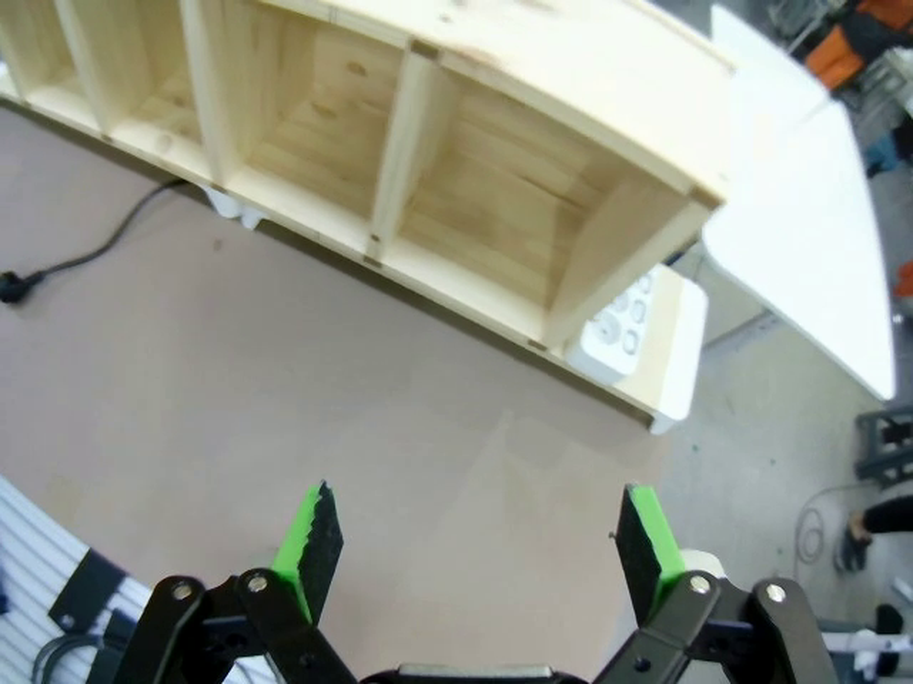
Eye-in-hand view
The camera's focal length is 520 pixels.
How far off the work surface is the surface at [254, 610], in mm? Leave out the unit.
421

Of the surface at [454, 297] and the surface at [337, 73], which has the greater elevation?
surface at [337, 73]

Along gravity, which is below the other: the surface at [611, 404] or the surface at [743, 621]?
surface at [611, 404]

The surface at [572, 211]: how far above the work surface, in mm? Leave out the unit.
75

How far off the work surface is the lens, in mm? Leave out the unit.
523

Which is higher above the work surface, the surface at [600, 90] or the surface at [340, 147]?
surface at [600, 90]

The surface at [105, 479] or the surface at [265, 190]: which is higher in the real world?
surface at [265, 190]

